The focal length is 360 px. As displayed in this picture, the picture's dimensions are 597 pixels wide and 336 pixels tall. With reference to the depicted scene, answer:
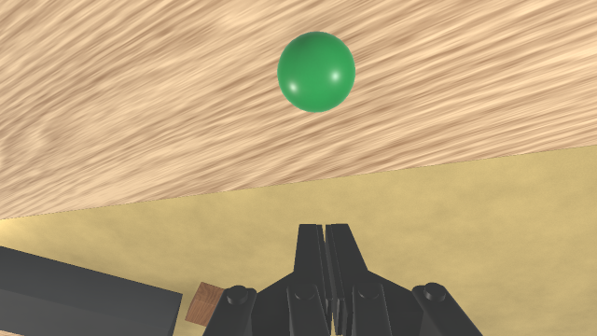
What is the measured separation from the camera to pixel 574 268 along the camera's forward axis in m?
0.310

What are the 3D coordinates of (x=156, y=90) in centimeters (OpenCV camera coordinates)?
(-9.5, -5.2, 23.7)

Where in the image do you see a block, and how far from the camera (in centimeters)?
[203,303], 37.1 centimeters

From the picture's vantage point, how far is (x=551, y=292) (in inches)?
13.22

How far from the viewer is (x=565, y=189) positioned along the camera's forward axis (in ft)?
0.838

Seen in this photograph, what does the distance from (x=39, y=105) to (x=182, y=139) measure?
10.3 centimetres

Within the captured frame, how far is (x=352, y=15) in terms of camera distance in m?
0.194

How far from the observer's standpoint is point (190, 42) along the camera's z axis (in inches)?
8.40

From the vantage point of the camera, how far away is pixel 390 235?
30.7cm

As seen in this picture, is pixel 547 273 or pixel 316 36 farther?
pixel 547 273

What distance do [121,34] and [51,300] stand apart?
0.963 feet

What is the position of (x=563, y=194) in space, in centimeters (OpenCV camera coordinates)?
(19.3, 1.9, 25.9)

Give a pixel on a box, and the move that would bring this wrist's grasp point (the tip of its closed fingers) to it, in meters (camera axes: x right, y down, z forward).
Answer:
(78, 301), offset (-0.233, 0.114, 0.252)

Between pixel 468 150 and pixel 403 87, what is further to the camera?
pixel 468 150

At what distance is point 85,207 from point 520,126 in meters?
0.355

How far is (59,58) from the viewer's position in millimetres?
229

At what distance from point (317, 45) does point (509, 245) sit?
245 millimetres

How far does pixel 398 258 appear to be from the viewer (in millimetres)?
325

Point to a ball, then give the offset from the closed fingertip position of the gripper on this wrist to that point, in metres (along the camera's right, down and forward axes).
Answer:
[316,72], offset (0.001, -0.070, 0.061)

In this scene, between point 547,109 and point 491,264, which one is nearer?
point 547,109
